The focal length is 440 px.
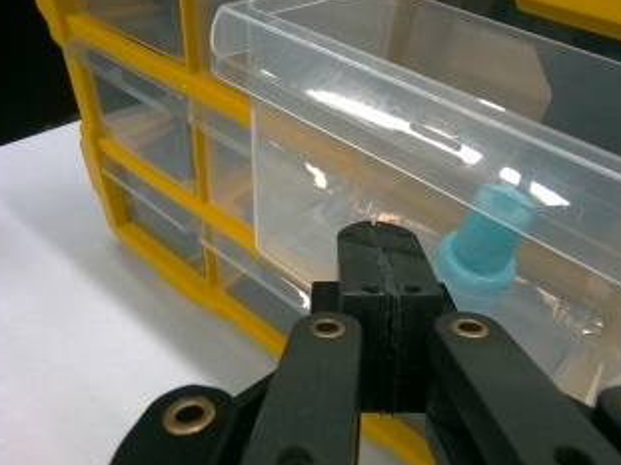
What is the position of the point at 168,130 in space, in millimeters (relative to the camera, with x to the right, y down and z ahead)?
(-94, -68, 296)

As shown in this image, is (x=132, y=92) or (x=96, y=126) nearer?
(x=132, y=92)

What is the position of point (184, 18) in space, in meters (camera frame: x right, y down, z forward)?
(-0.065, -0.112, 0.230)

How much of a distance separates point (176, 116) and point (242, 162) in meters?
0.051

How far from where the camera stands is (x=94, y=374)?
34.2 cm

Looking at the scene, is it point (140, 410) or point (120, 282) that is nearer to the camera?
point (140, 410)

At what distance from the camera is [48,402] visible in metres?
0.324

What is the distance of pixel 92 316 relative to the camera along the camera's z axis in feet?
1.246

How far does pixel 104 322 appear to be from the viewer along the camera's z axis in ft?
1.235

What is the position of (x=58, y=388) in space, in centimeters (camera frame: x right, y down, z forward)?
(-18.6, 11.6, 33.2)

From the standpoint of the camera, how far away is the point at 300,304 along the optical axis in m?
0.283

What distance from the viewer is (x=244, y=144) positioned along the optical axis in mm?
243

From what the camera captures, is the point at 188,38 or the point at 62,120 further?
the point at 62,120

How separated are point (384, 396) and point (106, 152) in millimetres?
350

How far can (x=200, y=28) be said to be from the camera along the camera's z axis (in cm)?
23.1

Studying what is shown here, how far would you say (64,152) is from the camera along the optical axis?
54.9 cm

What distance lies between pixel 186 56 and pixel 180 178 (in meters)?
0.098

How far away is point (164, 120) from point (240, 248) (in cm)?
9.9

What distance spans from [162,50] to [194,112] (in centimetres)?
4.3

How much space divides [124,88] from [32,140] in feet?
1.176

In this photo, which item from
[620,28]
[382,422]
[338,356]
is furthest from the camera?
[382,422]

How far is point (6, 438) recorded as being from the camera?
304mm

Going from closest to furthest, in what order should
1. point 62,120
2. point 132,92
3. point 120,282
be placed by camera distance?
point 132,92 → point 120,282 → point 62,120
